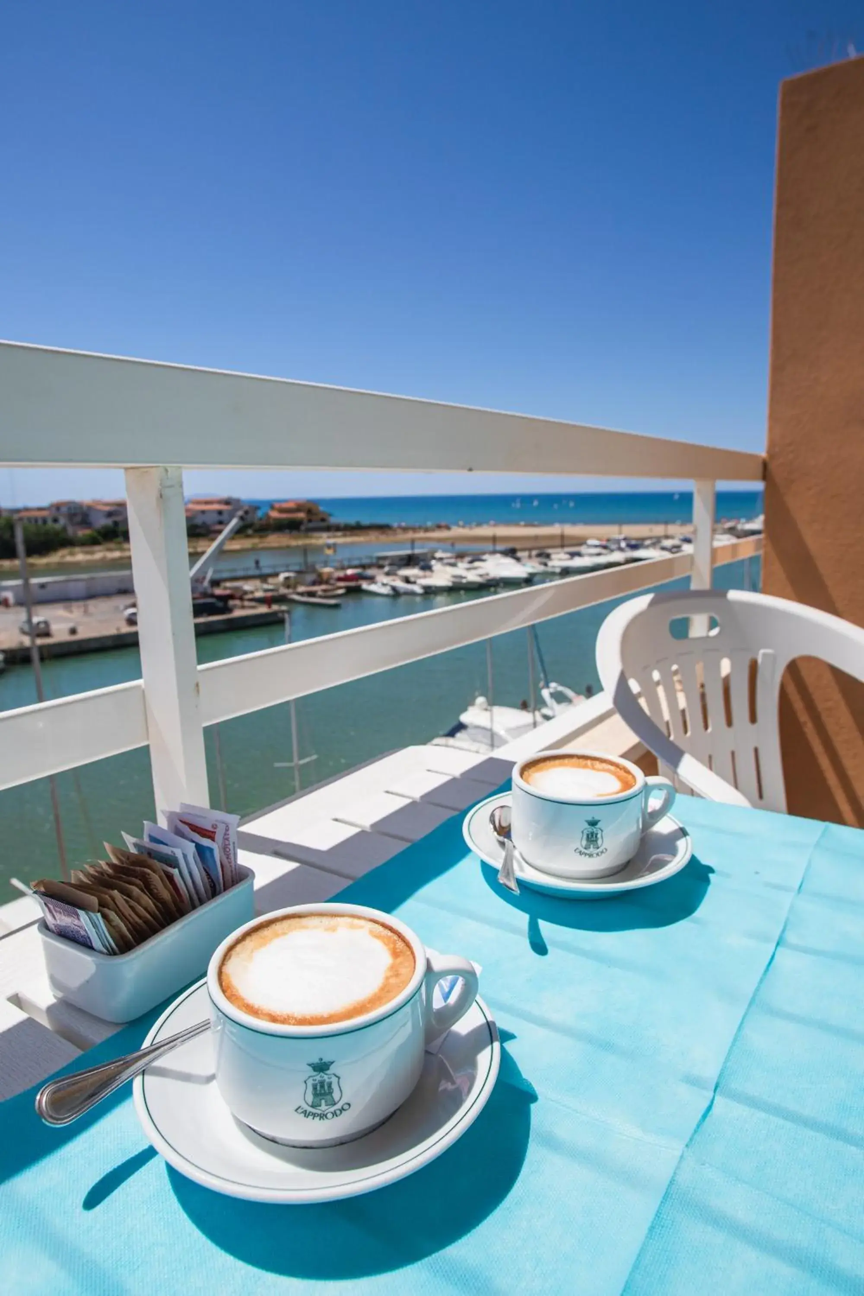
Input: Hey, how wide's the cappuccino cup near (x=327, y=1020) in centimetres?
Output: 9.7 centimeters.
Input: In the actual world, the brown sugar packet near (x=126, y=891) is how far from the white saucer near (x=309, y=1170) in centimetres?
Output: 19.4 centimeters.
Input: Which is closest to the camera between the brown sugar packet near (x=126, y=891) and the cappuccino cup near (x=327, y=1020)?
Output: The cappuccino cup.
